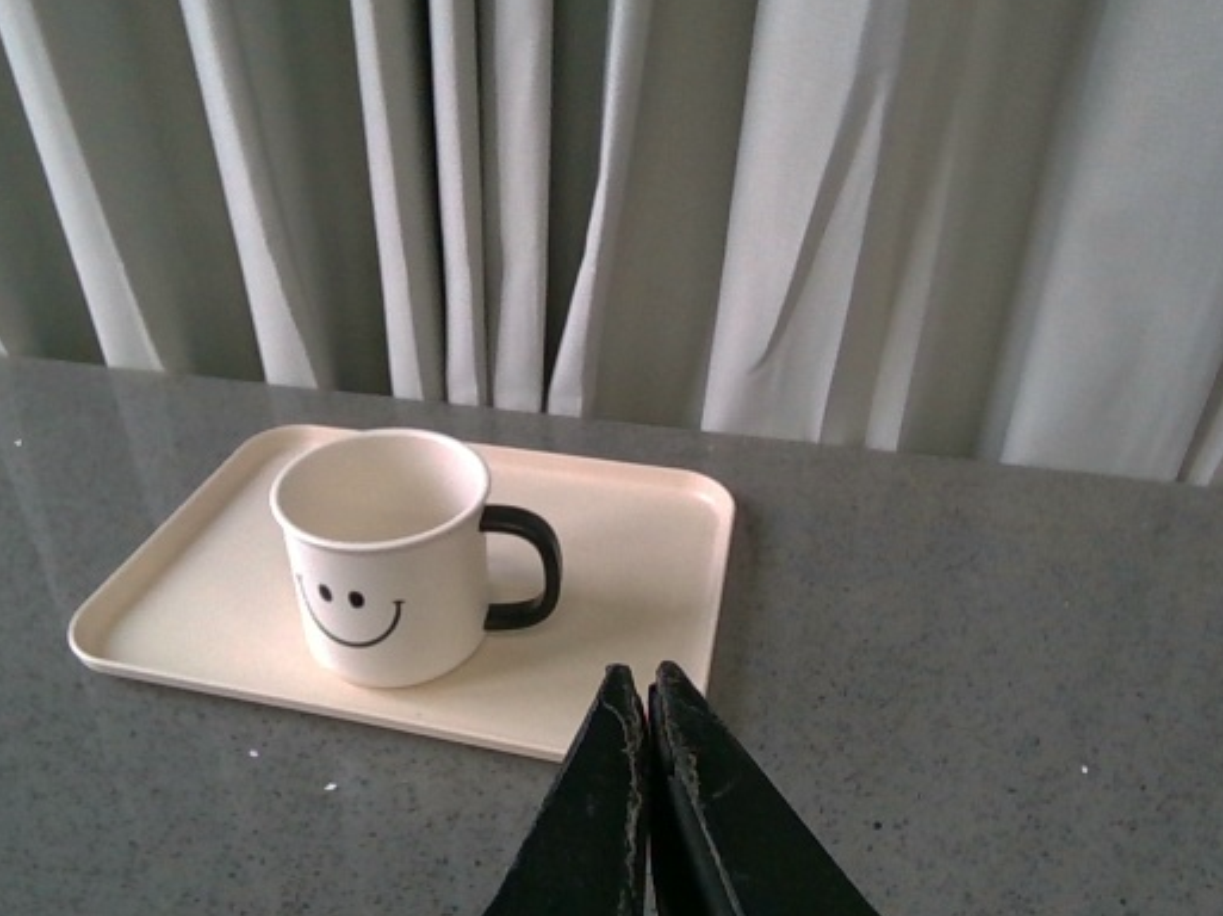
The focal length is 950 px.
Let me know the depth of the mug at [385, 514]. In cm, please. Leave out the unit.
47.0
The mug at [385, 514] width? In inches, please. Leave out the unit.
4.4
